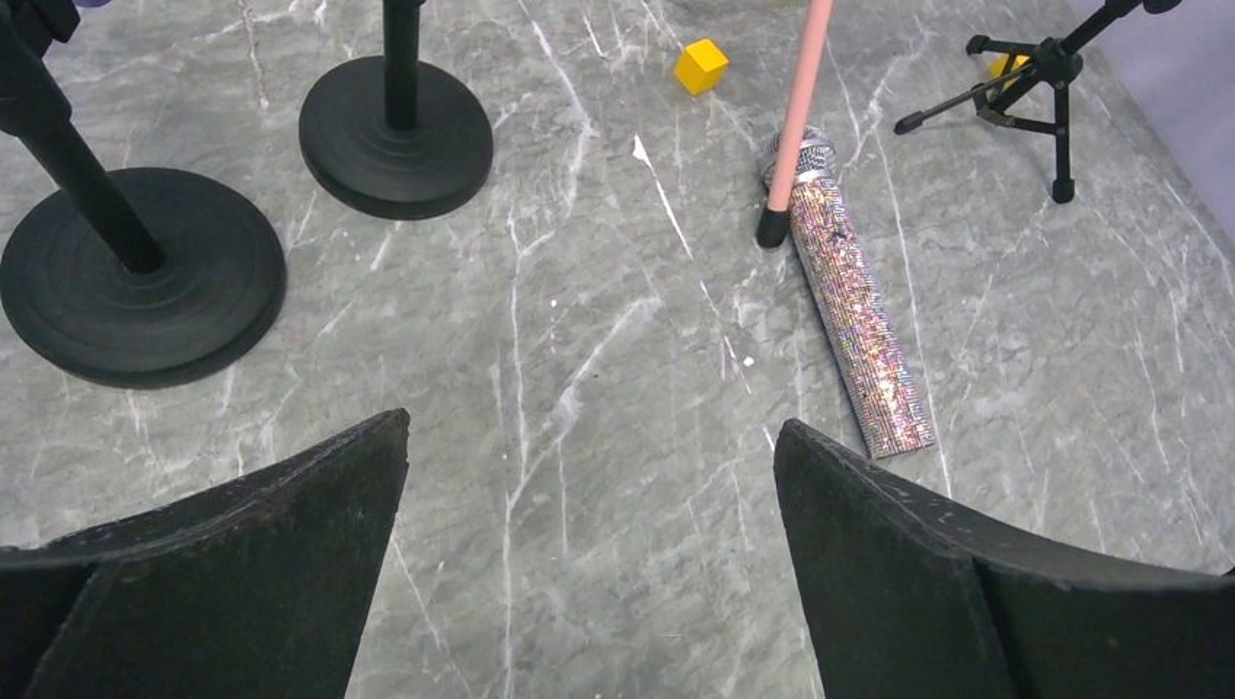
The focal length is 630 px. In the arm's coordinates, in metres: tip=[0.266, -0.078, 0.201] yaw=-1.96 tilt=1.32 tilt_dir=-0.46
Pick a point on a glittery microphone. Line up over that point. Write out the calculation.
Glittery microphone: at (893, 423)
Spot straight below the gripper: (493, 536)
Offset right in the picture: about 0.227 m
Offset up in the picture: about 0.074 m
Picture right, in the arm's axes = (cos(yaw), sin(yaw)) = (cos(-1.96), sin(-1.96)) = (-0.379, -0.925)
Picture up, in the arm's axes = (-sin(yaw), cos(yaw)) = (0.925, -0.379)
Move = offset right * picture right + offset up * picture up = 0.227 * (-0.379, -0.925) + 0.074 * (0.925, -0.379) = (-0.018, -0.238) m
New position = tip + move = (0.266, -0.078) + (-0.018, -0.238) = (0.248, -0.316) m
Length of the move = sqrt((-0.018)^2 + (-0.238)^2) = 0.239 m
Lined up to begin with (within 0.02 m)? 0.239 >= 0.02, so no
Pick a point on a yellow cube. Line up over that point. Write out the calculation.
Yellow cube: at (701, 64)
Spot straight below the gripper: (493, 536)
Offset right in the picture: about 0.113 m
Offset up in the picture: about 0.328 m
Picture right, in the arm's axes = (cos(yaw), sin(yaw)) = (cos(-1.96), sin(-1.96)) = (-0.379, -0.925)
Picture up, in the arm's axes = (-sin(yaw), cos(yaw)) = (0.925, -0.379)
Move = offset right * picture right + offset up * picture up = 0.113 * (-0.379, -0.925) + 0.328 * (0.925, -0.379) = (0.261, -0.229) m
New position = tip + move = (0.266, -0.078) + (0.261, -0.229) = (0.527, -0.307) m
Length of the move = sqrt(0.261^2 + (-0.229)^2) = 0.347 m
Lined up to begin with (within 0.02 m)? 0.347 >= 0.02, so no
